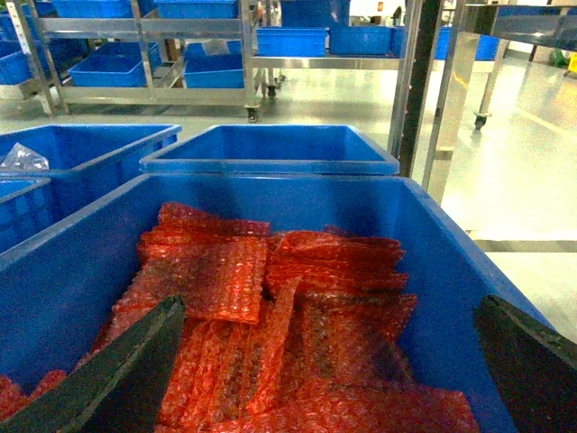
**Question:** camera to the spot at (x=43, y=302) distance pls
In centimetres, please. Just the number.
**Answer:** 27.3

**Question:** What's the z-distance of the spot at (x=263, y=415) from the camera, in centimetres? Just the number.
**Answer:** 22.3

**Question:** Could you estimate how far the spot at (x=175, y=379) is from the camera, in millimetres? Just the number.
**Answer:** 254

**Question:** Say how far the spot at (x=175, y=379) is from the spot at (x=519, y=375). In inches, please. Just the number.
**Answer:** 9.1

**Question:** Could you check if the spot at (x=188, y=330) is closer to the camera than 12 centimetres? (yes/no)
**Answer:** no

